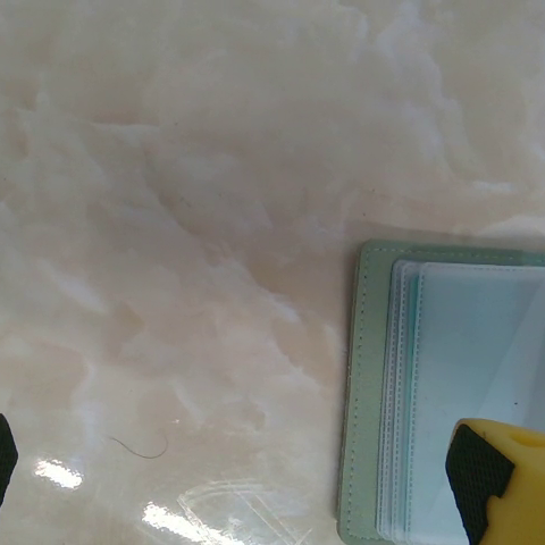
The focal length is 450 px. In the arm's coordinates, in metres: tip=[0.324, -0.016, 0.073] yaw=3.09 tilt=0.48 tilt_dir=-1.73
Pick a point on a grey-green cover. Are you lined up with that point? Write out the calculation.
Grey-green cover: at (365, 379)
Going straight down, the gripper lands at: (218, 377)
Gap right in the image ≈ 0.051 m
Gap up in the image ≈ 0.000 m
Image right, in the arm's axes = (cos(yaw), sin(yaw)) = (cos(3.09), sin(3.09)) = (-0.999, 0.052)
Image up, in the arm's axes = (-sin(yaw), cos(yaw)) = (-0.052, -0.999)
Move = gap right × image right + gap up × image up = 0.051 × (-0.999, 0.052) + 0.000 × (-0.052, -0.999) = (-0.051, 0.003) m
Goal = tip + move = (0.324, -0.016) + (-0.051, 0.003) = (0.273, -0.013) m
Distance to move = √((-0.051)² + 0.003²) = 0.051 m
Lined up (within 0.02 m)? 0.051 ≥ 0.02, so no
